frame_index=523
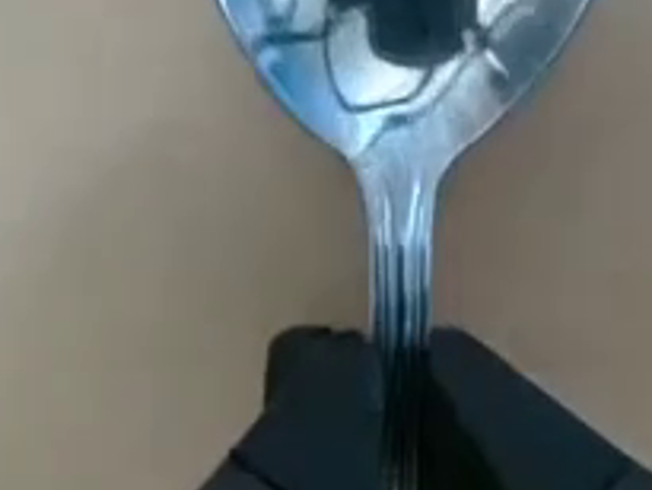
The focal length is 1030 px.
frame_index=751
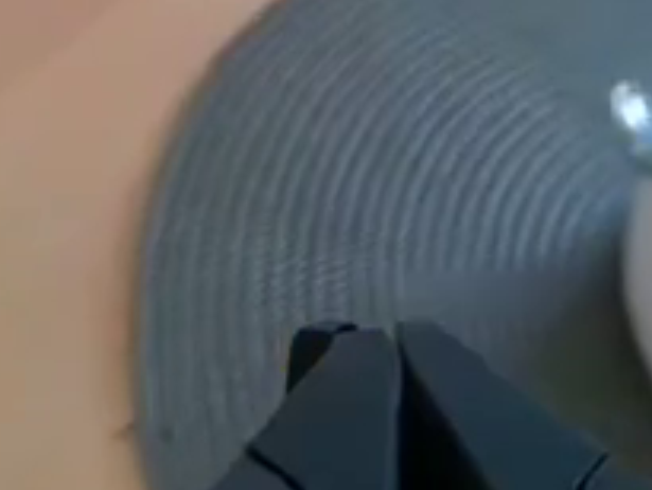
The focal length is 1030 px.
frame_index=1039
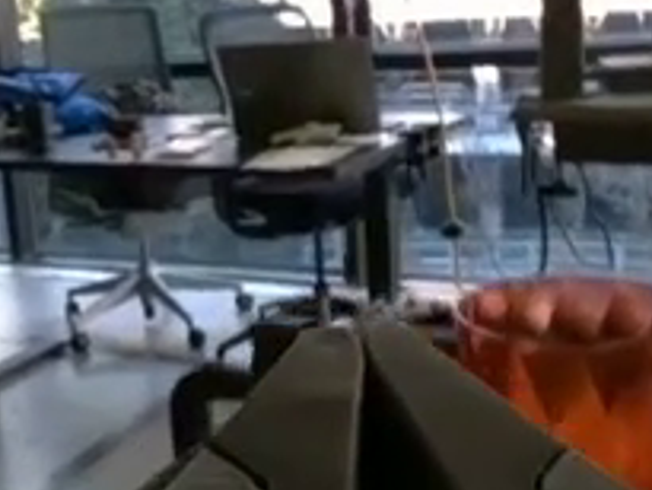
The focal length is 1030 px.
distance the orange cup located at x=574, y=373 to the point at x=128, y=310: 3973 mm.
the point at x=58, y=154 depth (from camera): 3022 mm.
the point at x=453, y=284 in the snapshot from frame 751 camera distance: 274 mm.
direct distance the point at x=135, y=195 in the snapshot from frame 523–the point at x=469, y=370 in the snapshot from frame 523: 43 mm.
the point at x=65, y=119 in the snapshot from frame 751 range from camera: 276 mm.
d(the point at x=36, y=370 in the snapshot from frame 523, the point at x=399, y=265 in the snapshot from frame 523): 45 mm.
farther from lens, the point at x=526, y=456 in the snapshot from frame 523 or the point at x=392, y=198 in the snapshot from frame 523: The point at x=392, y=198 in the snapshot from frame 523.
